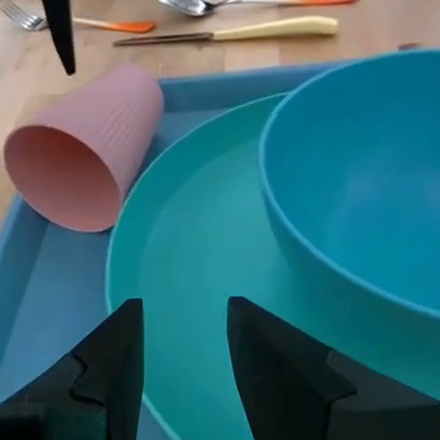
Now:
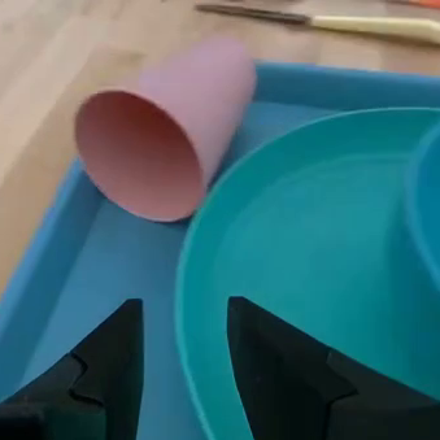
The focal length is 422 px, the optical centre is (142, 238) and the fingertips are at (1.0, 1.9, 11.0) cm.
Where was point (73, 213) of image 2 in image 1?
[19, 238]
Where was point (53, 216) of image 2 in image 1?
[1, 243]
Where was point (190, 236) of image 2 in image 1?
[108, 237]
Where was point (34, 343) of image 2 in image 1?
out of view
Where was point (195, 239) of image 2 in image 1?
[113, 239]
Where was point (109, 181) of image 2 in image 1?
[44, 204]
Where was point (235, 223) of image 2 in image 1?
[153, 222]
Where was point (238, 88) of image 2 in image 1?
[142, 106]
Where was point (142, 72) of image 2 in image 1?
[56, 107]
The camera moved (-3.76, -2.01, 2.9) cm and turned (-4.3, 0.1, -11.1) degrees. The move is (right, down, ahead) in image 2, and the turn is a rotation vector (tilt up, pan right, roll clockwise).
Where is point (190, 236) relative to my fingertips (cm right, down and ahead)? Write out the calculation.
Same point in image 1: (108, 237)
Lens distortion: small
Without the rotation = (108, 237) rotated by (4.3, -0.1, 11.1) degrees = (111, 199)
Shift in x = 111 − 190 = -79 px
Pixels from centre = 111 − 142 = -31 px
Depth = (focal length × move right − pixels from centre × move ahead) ÷ shift = (422 × (-3.76) − (-31) × 2.9) ÷ (-79) = (-1586.72 − (-89.9)) ÷ (-79) = -1496.82 ÷ (-79) = 18.9 cm
Right of the camera = (x − centre x) × depth ÷ focal length = (190 − 142) × 18.9 ÷ 422 = 2.1 cm
Down from the camera = (y − centre y) × depth ÷ focal length = (236 − 238) × 18.9 ÷ 422 = -0.1 cm
From the fingertips = (right, down, depth) − fingertips = (2.1, -0.1, 18.9) − (1.0, 1.9, 11.0) = (1.1, -2.0, 7.9) cm
Between the fingers? no
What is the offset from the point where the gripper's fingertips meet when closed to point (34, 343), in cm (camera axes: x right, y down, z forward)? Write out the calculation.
Same point in image 1: out of view, so can't triangulate
Estimated depth ≈ 20.6 cm
Right of the camera = (x − centre x) × depth ÷ focal length = (34 − 142) × 20.6 ÷ 422 = -5.3 cm
Down from the camera = (y − centre y) × depth ÷ focal length = (343 − 238) × 20.6 ÷ 422 = 5.1 cm
From the fingertips = (right, down, depth) − fingertips = (-5.3, 5.1, 20.6) − (1.0, 1.9, 11.0) = (-6.3, 3.2, 9.6) cm
Between the fingers? no
